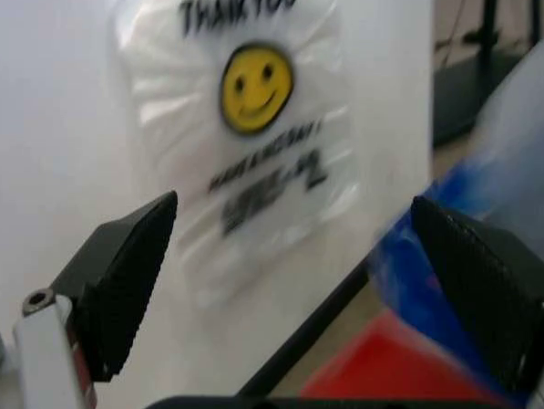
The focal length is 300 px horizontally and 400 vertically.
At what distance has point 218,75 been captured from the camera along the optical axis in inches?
14.18

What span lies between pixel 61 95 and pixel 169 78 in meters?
0.105

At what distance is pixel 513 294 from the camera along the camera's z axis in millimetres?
73

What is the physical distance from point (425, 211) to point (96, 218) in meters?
0.339

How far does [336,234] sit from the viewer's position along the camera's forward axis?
23.87 inches

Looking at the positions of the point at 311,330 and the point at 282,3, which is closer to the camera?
the point at 282,3

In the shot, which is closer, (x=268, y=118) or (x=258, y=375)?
(x=268, y=118)

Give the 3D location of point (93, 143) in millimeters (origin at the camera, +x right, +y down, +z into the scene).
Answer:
(-194, -49, 316)

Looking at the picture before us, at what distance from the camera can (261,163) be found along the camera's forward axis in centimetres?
42.7

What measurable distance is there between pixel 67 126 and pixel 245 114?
20.2 centimetres

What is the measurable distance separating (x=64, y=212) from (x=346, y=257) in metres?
0.516

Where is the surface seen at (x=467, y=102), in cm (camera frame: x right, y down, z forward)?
(76.6, -29.8, 114.8)

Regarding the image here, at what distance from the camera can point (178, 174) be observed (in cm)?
34.7

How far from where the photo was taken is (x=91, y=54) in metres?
0.300

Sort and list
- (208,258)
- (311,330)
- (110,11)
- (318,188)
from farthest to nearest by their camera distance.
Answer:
(311,330), (318,188), (208,258), (110,11)

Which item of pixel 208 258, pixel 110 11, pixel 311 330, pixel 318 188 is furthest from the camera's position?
pixel 311 330

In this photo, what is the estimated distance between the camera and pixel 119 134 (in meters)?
0.330

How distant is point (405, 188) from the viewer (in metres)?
0.742

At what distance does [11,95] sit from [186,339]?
0.304 metres

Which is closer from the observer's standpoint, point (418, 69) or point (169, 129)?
point (169, 129)

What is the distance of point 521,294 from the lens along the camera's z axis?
0.070 m

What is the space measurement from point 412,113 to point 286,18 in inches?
16.72

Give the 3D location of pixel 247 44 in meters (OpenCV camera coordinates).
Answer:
(-0.032, -0.158, 0.387)
